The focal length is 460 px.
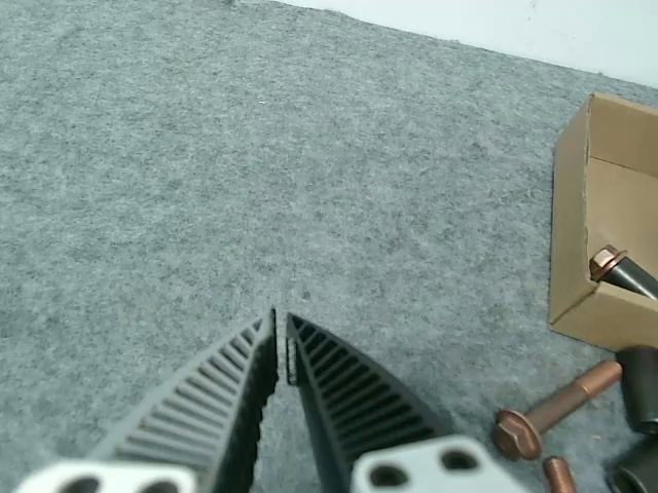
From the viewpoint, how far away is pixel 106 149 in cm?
27.1

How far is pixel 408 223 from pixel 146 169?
15.2 cm

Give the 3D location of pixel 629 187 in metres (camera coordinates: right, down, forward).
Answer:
(0.191, -0.039, 0.295)

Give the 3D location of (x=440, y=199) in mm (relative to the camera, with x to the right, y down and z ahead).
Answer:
(67, -29, 275)

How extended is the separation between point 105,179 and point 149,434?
0.687ft

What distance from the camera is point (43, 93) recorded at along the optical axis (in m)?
0.30

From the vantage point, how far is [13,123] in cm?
27.7

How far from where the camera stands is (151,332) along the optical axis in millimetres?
202

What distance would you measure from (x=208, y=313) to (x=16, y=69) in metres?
0.24

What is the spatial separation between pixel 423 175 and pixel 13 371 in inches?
9.07

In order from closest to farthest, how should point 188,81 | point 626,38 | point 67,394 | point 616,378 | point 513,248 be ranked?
point 67,394 < point 616,378 < point 513,248 < point 188,81 < point 626,38

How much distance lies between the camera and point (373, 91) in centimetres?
33.6

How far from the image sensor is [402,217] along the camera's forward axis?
0.26 metres

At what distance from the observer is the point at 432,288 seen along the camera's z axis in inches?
9.22

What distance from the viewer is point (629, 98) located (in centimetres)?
37.2

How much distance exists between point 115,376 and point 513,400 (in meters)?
0.17

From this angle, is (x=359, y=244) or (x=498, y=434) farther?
(x=359, y=244)

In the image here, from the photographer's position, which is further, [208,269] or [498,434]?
[208,269]

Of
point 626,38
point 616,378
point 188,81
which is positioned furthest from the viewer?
point 626,38

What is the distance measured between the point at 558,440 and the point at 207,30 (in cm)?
35.6

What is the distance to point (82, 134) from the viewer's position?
0.910ft

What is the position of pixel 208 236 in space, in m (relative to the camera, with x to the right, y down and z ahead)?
(-0.062, -0.006, 0.239)

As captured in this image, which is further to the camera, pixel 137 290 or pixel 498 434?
pixel 137 290
